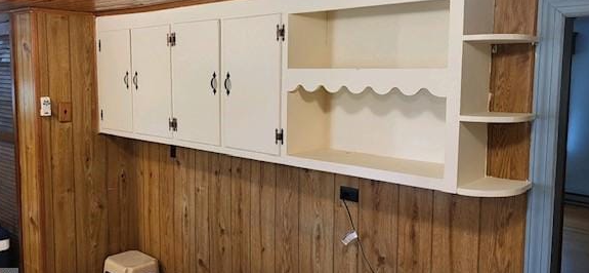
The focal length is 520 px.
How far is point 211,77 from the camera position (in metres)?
2.86

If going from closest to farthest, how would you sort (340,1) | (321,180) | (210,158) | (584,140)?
(340,1) → (321,180) → (210,158) → (584,140)

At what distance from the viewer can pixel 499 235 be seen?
2140mm

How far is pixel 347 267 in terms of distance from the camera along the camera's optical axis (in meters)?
2.67

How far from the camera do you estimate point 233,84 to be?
2740 mm

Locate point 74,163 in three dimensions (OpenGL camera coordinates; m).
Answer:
(-1.55, -0.19, -3.63)

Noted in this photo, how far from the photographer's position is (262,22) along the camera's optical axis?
255 centimetres

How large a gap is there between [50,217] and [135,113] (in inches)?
36.9

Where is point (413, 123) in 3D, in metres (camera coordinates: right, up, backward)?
(0.54, 0.06, -2.34)

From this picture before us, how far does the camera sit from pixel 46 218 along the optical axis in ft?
11.5

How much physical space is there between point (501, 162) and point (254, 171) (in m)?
1.45

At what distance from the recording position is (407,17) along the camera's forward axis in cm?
229

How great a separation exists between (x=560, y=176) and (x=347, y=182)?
3.20ft

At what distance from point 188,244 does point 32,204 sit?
1087 millimetres

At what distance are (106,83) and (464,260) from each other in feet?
8.66

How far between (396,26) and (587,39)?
4614mm

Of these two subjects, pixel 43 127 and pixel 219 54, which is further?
pixel 43 127

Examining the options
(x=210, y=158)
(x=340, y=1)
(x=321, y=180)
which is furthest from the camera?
(x=210, y=158)

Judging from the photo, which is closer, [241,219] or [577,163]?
[241,219]

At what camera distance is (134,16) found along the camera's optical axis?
3.32 metres

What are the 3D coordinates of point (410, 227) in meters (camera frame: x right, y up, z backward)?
(0.54, -0.42, -2.40)

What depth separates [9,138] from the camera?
3.62 metres

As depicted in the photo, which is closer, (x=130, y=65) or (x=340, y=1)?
(x=340, y=1)
